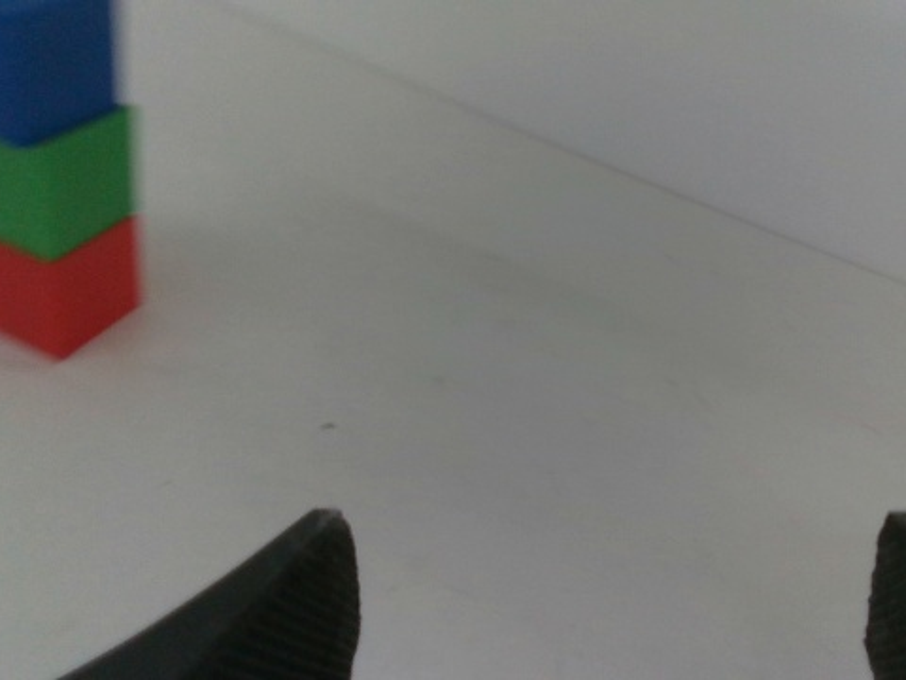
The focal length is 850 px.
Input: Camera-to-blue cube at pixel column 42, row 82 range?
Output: approx. 30.4 centimetres
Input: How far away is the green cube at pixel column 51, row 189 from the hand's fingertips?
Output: approx. 30.0 centimetres
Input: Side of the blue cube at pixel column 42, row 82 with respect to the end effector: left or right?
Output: left
